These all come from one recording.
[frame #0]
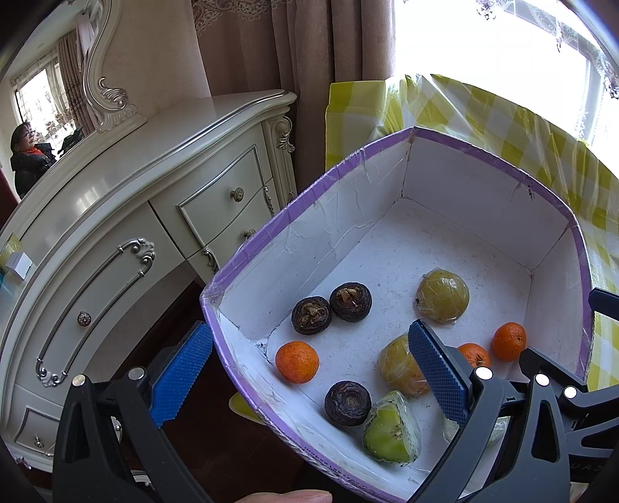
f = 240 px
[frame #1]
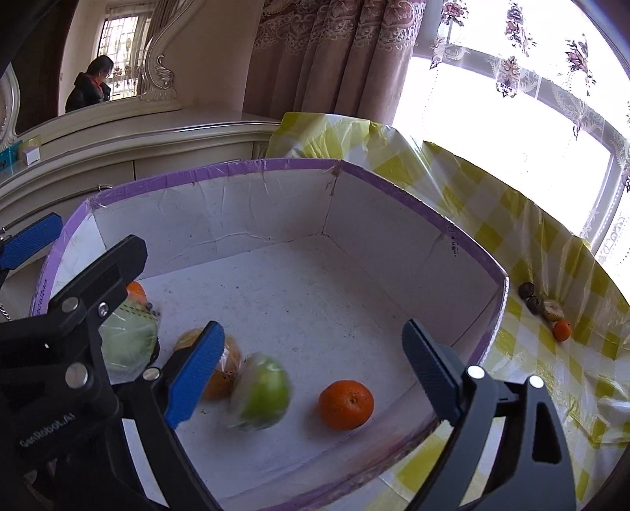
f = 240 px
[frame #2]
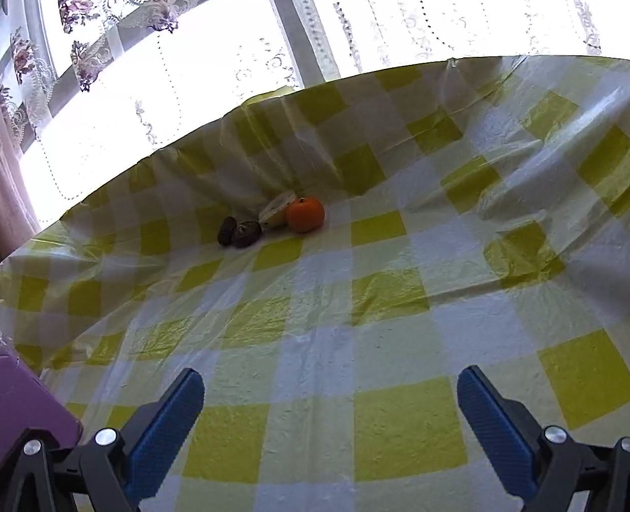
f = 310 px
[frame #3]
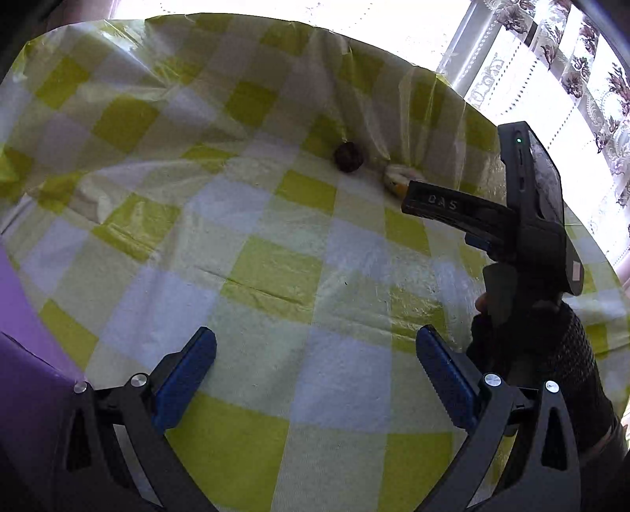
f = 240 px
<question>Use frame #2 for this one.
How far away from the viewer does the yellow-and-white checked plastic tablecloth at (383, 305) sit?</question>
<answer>22.3 cm</answer>
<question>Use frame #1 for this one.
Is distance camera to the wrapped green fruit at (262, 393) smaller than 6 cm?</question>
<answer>no</answer>
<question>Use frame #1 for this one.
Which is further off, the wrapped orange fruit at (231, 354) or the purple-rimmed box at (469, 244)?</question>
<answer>the purple-rimmed box</answer>
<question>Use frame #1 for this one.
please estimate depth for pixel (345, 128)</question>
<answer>30.2 cm</answer>
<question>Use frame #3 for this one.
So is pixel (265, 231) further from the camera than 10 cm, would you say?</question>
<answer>yes</answer>
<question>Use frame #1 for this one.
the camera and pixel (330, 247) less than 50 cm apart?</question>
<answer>yes</answer>
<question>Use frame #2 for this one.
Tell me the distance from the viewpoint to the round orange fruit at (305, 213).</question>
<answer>35.9 cm</answer>
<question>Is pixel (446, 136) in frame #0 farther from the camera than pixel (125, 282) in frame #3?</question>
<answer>yes</answer>
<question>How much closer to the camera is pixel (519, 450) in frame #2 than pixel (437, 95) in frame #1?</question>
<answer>40.6 cm</answer>
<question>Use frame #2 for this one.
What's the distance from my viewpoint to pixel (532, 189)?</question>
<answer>21.1 cm</answer>
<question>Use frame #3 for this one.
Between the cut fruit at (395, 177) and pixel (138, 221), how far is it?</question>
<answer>27.3 cm</answer>
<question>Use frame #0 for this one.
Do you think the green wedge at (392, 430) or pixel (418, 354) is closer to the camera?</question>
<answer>pixel (418, 354)</answer>
